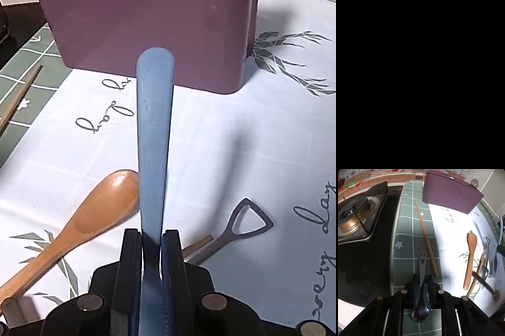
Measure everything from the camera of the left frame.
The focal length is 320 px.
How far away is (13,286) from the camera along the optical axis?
16.9cm

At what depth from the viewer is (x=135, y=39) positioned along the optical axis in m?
0.243

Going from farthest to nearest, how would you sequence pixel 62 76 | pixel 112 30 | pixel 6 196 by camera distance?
pixel 62 76
pixel 112 30
pixel 6 196

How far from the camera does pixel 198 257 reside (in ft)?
0.585

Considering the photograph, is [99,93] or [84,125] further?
[99,93]

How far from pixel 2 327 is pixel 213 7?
20.9 centimetres

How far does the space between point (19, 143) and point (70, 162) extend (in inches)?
2.18

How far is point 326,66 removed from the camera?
10.75 inches

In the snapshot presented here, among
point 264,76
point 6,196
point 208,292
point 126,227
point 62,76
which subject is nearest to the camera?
point 208,292

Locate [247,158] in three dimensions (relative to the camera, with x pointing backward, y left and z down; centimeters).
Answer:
(-21.8, -5.5, -0.6)

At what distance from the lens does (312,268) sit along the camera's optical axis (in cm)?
16.7

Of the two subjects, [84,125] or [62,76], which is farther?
[62,76]

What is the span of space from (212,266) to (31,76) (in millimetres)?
250

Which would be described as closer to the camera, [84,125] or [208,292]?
[208,292]

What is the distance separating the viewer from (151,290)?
12.5 cm

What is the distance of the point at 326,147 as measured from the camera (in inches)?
8.59

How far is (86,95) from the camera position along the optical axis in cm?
27.4

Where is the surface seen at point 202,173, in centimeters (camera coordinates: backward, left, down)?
(-21.4, -2.3, 0.4)

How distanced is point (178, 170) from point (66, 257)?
0.093 meters

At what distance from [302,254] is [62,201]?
0.512 ft

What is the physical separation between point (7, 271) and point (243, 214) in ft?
0.499

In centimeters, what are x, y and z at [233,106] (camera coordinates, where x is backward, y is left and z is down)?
(-25.0, -5.3, -4.9)

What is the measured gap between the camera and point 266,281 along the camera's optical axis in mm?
166
